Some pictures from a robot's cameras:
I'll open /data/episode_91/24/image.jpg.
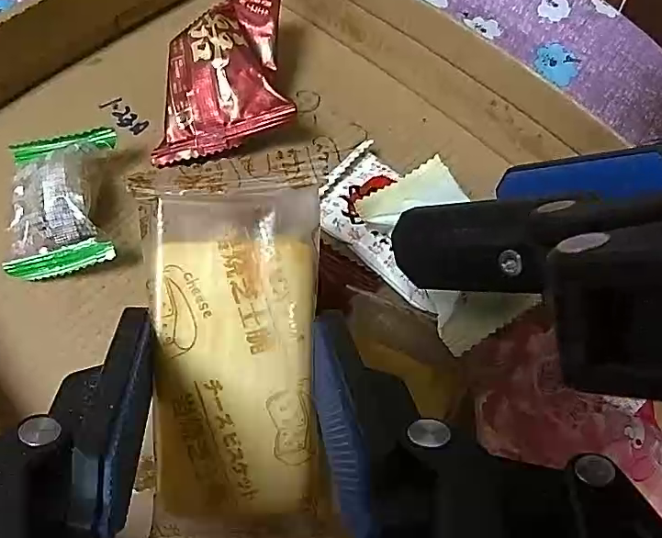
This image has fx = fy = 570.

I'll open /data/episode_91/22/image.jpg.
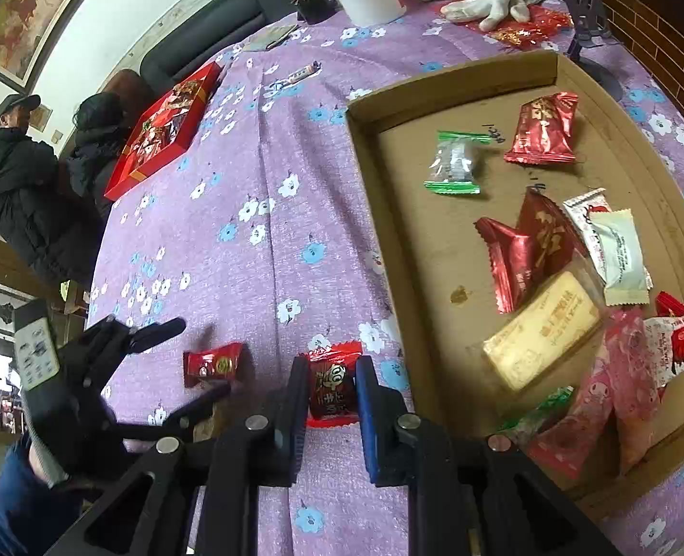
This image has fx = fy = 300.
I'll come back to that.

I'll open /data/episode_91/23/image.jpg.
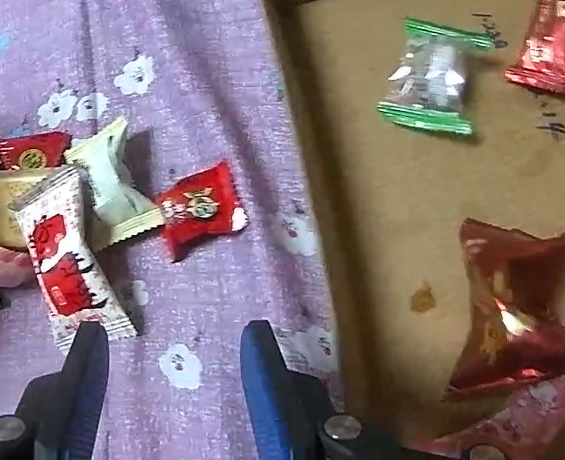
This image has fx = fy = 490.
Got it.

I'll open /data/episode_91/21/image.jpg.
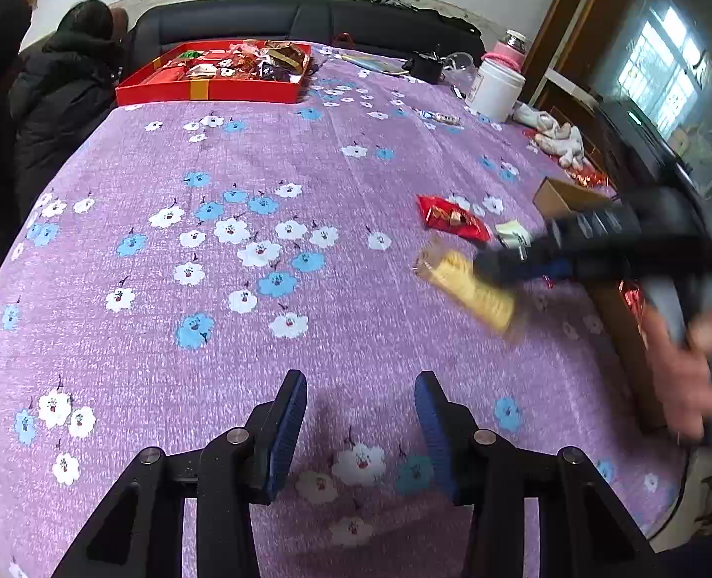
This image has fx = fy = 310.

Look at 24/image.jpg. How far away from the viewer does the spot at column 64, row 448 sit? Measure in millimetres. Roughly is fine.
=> 75
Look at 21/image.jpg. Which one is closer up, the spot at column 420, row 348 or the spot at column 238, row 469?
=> spot at column 238, row 469
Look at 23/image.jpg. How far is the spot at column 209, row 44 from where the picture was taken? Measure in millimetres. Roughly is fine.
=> 233
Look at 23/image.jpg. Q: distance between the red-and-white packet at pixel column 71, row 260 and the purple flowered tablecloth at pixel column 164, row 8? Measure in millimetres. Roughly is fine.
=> 147
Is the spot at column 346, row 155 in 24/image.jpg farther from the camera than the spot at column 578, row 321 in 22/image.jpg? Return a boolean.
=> True
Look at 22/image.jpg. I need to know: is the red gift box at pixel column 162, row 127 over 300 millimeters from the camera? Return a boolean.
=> True
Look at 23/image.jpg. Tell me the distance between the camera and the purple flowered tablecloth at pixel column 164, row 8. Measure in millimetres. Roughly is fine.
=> 239
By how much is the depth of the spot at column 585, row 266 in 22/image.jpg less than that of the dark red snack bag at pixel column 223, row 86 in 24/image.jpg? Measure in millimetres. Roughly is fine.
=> 58
